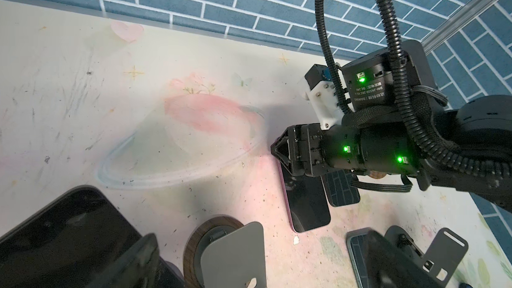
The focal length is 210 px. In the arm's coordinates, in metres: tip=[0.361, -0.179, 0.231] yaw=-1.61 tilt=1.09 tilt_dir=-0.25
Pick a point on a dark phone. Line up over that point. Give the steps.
Dark phone: at (303, 189)
Going straight down, the gripper lands at: (205, 255)
Offset right in the image ≈ 0.173 m
Offset up in the image ≈ 0.097 m
Image right, in the arm's axes = (cos(yaw), sin(yaw)) = (cos(-1.61), sin(-1.61)) = (-0.039, -0.999)
Image up, in the arm's axes = (-sin(yaw), cos(yaw)) = (0.999, -0.039)
Move = offset right * image right + offset up * image up = 0.173 * (-0.039, -0.999) + 0.097 * (0.999, -0.039) = (0.090, -0.177) m
New position = tip + move = (0.361, -0.179) + (0.090, -0.177) = (0.451, -0.356) m
Length of the move = sqrt(0.090^2 + (-0.177)^2) = 0.199 m
Lined up before the move (within 0.02 m)? 0.199 >= 0.02, so no
